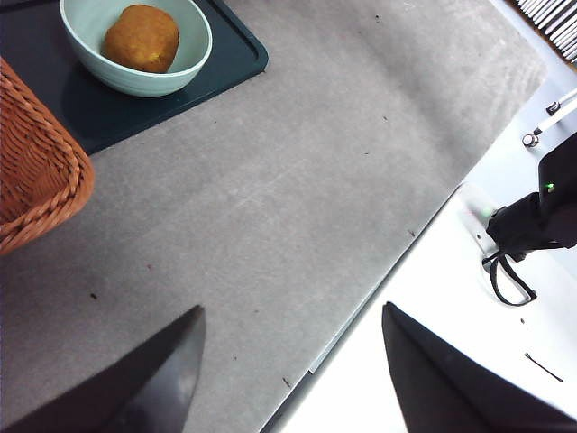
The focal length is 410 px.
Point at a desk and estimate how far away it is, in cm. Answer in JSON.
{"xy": [271, 180], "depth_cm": 40.5}
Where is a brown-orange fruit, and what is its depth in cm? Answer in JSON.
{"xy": [141, 38], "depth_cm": 35.0}
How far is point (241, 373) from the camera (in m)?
0.313
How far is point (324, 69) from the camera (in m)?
0.515
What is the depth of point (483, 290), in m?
0.464
